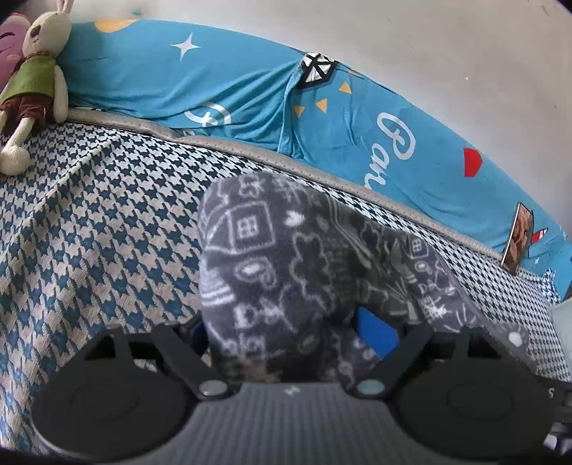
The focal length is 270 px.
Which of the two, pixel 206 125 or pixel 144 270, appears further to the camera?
pixel 206 125

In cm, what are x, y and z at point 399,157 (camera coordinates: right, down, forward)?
(17.6, -14.3, 39.1)

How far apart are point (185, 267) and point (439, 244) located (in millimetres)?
378

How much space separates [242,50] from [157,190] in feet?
0.812

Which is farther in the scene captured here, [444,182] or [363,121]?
[444,182]

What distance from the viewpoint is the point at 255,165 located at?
356 millimetres

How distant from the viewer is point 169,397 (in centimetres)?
5.3

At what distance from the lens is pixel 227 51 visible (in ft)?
1.015

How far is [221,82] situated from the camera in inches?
12.88

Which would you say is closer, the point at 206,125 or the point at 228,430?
the point at 228,430

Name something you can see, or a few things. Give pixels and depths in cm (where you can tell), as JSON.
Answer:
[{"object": "houndstooth bedcover", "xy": [89, 229], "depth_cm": 19.3}, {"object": "grey doodle-print fleece garment", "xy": [286, 272]}]

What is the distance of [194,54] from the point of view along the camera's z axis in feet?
0.998

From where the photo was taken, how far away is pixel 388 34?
332 mm

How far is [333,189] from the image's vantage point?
0.383 m

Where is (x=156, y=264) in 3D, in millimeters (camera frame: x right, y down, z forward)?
(-113, 16, 201)

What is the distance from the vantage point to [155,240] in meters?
0.216

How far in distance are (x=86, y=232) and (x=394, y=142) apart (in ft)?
1.405

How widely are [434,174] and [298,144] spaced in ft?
0.795
